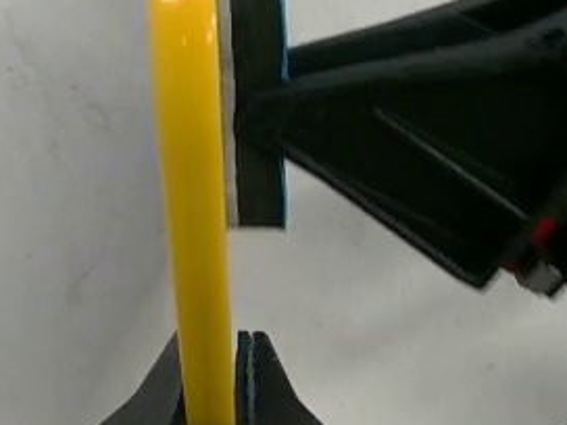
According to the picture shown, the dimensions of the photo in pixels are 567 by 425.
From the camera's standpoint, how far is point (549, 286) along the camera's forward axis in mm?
222

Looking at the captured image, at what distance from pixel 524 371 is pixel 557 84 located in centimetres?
32.4

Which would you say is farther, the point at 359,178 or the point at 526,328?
the point at 526,328

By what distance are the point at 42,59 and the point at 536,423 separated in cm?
34.8

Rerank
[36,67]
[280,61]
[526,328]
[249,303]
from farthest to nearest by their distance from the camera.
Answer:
[526,328] > [249,303] > [36,67] > [280,61]

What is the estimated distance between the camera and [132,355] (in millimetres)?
364

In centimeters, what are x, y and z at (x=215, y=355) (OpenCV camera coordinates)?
(-0.8, 1.6, 9.2)

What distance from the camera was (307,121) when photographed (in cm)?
21.8

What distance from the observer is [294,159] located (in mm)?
223

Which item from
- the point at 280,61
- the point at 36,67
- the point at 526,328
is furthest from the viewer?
the point at 526,328

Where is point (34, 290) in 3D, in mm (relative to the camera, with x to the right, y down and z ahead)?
(-107, 34, 347)

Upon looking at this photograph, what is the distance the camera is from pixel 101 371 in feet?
1.161

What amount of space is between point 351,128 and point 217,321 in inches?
5.31

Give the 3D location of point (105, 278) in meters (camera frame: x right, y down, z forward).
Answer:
(-0.080, 0.030, 0.366)

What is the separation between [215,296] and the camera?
0.088 meters

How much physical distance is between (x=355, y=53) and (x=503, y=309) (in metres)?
0.298

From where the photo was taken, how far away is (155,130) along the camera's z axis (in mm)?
400

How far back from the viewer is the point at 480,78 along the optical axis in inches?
8.19

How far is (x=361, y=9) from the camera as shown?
49.6cm

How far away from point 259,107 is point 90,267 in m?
0.175

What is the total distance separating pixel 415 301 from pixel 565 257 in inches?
9.71

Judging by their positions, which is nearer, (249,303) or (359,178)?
(359,178)
